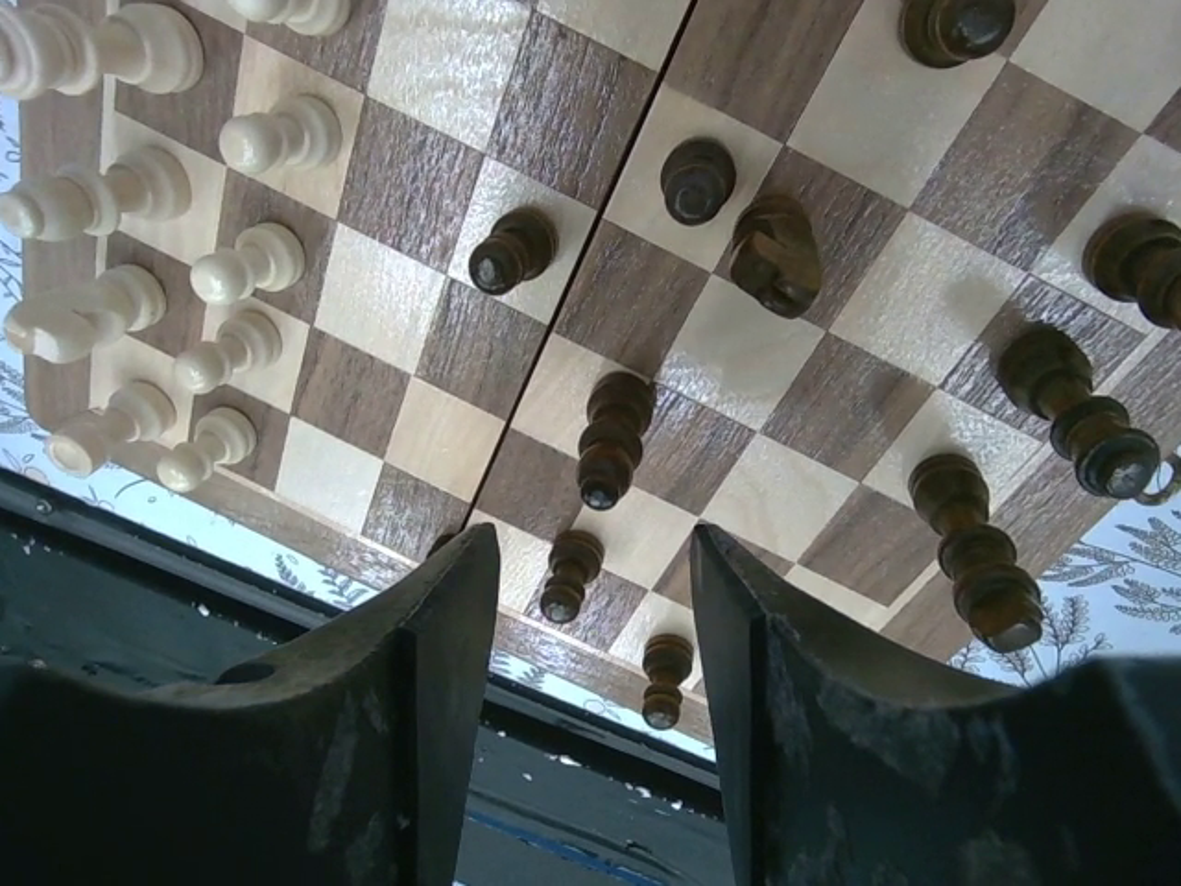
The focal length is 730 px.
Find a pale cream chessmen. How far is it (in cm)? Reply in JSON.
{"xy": [56, 327], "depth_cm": 16.7}
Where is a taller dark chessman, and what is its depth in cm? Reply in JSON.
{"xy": [1043, 370], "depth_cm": 15.0}
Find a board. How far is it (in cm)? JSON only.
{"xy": [419, 410], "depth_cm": 19.8}
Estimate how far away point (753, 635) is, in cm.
9.1
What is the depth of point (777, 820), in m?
0.08
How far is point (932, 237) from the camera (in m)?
0.15
